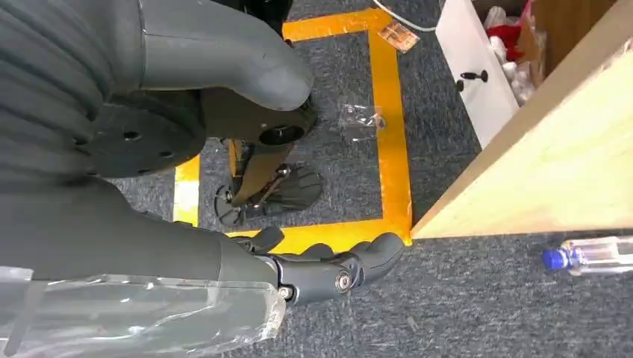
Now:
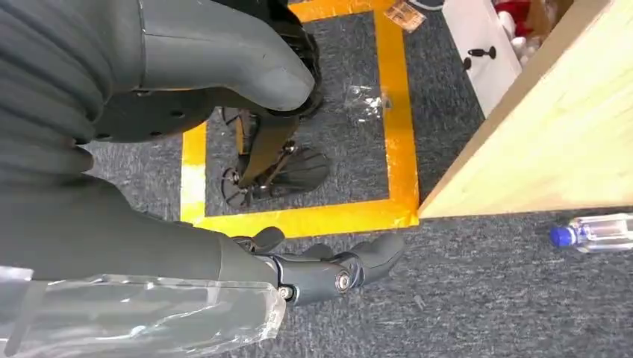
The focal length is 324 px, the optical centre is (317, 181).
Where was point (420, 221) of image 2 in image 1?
[413, 241]
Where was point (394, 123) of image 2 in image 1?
[388, 142]
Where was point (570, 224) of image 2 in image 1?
[562, 247]
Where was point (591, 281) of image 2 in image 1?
[583, 304]
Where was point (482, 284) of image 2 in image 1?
[475, 306]
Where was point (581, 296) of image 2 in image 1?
[574, 319]
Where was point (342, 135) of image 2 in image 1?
[336, 154]
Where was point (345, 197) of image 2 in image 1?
[339, 216]
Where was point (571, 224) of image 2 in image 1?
[563, 247]
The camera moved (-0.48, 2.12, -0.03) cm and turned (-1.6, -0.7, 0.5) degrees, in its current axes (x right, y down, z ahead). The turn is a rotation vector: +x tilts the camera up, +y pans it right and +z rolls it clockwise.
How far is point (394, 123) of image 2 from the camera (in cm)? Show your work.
Match in image 1: (388, 142)
Lens distortion: small
Without the rotation = (388, 142) rotated by (1.6, 0.7, -0.5) degrees = (392, 132)
Shift in y = 132 − 123 = 9 px, too small to triangulate
Depth by eye ≈ 71.3 cm
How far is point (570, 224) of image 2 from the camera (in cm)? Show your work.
Match in image 1: (562, 247)
Lens distortion: small
Without the rotation = (562, 247) rotated by (1.6, 0.7, -0.5) degrees = (568, 236)
Shift in y = 236 − 224 = 12 px
Pixels from centre = 236 − 181 = 55 px
Depth = (focal length × move down − pixels from centre × move ahead) ÷ shift = (324 × 2.12 − 55 × (-0.03)) ÷ 12 = (686.88 − (-1.65)) ÷ 12 = 688.53 ÷ 12 = 57.4 cm
